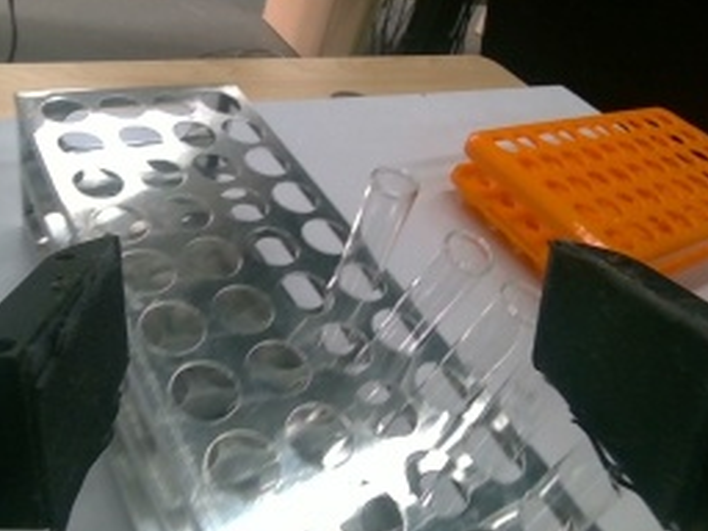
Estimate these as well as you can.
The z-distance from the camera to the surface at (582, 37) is 132 cm.
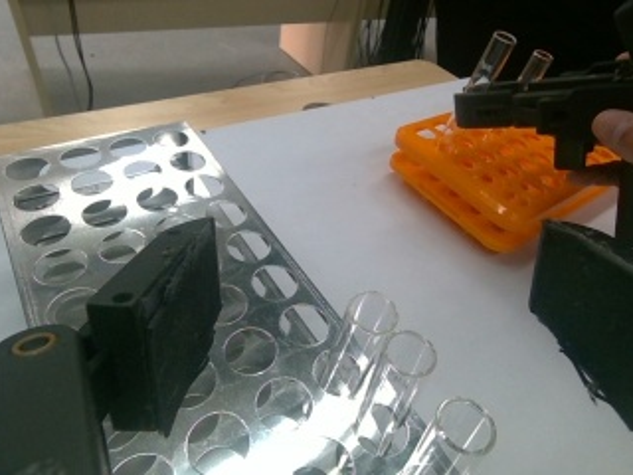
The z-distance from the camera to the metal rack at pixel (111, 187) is 21 cm.
